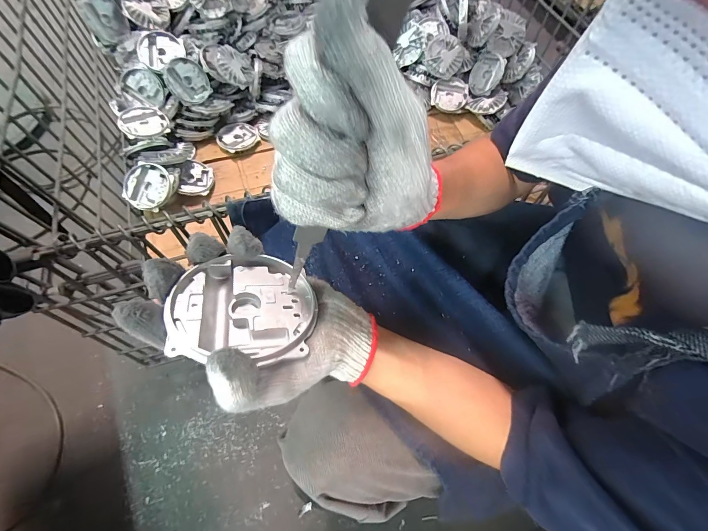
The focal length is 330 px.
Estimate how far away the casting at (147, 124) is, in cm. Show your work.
Edges: (116, 123), (171, 123)
Real size ~ 13.9 cm
Apparent size = 171 - 116 = 55 px
Distance from the camera = focal length * real size / apparent size = 330 * 13.9 / 55 = 83.4 cm
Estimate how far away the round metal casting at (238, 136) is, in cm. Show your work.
Edges: (215, 139), (260, 139)
Real size ~ 12.6 cm
Apparent size = 260 - 215 = 45 px
Distance from the camera = focal length * real size / apparent size = 330 * 12.6 / 45 = 92.4 cm
